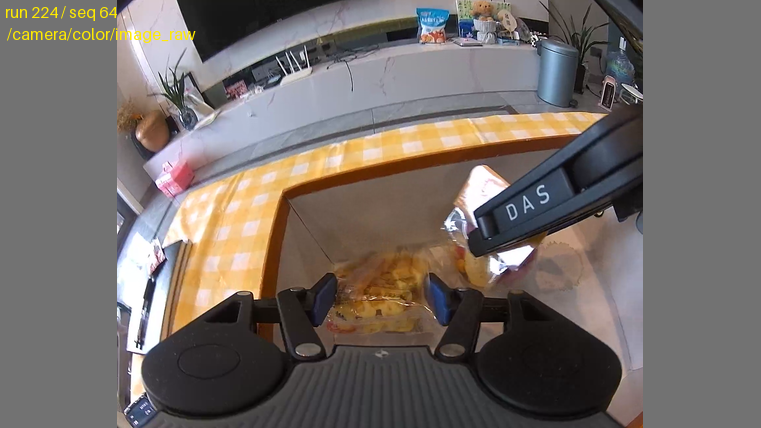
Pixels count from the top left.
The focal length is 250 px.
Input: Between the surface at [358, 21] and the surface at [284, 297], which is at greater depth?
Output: the surface at [358, 21]
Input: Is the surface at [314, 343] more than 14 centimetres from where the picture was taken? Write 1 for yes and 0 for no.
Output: 0
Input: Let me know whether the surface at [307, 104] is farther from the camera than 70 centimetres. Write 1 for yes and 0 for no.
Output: 1
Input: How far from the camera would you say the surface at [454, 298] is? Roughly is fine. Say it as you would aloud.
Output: ten centimetres
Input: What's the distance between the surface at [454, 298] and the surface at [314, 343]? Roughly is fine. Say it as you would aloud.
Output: six centimetres
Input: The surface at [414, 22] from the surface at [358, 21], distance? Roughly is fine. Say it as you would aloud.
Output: thirty-four centimetres
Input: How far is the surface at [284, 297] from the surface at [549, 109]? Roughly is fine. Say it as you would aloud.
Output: one hundred fifty-six centimetres
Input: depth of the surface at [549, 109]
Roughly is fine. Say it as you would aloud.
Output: one hundred seven centimetres
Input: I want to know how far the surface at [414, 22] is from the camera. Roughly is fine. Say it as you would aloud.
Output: one hundred thirteen centimetres
